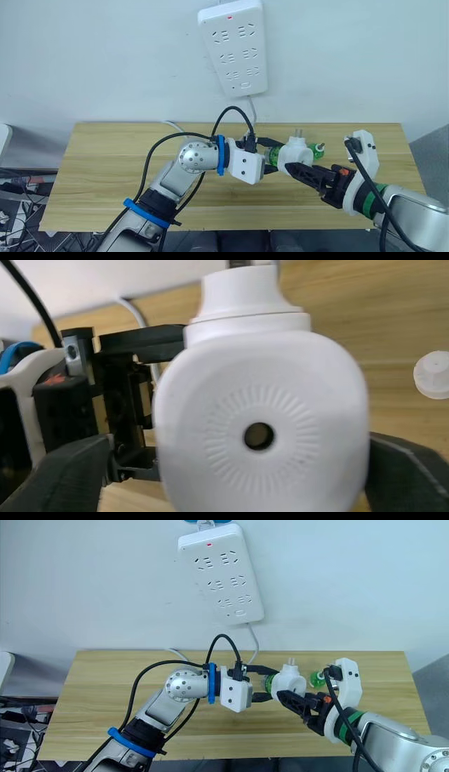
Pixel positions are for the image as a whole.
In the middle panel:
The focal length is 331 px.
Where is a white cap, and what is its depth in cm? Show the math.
Pixel: (440, 373)
Endpoints: (440, 350), (440, 399)
Size in pixels = 399 - 350 = 49 px
Actual size ≈ 3.2 cm
Distance from the camera = focal length * actual size / size in pixels = 331 * 3.2 / 49 = 21.6 cm
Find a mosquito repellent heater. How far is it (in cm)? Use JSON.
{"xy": [261, 439], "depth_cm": 8.7}
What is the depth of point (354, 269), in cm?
26.1
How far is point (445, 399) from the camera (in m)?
0.212
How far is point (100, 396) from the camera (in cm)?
15.3
